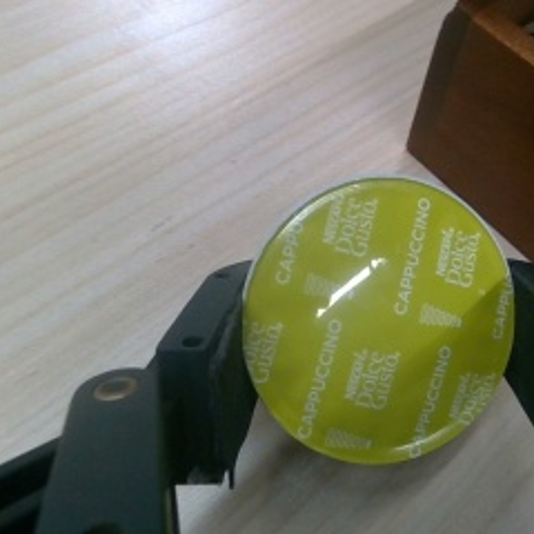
| width of the yellow Dolce Gusto capsule @ (377, 334) | 4.6 centimetres |
